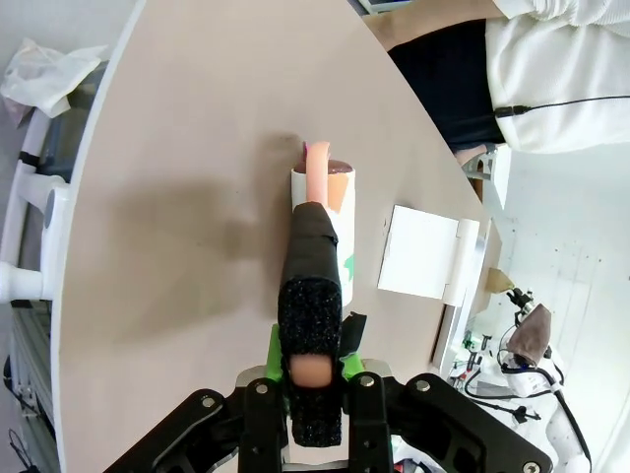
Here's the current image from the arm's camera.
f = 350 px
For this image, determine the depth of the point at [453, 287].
~41.5 cm

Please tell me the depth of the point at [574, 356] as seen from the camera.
~317.0 cm

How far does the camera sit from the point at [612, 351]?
~290.1 cm

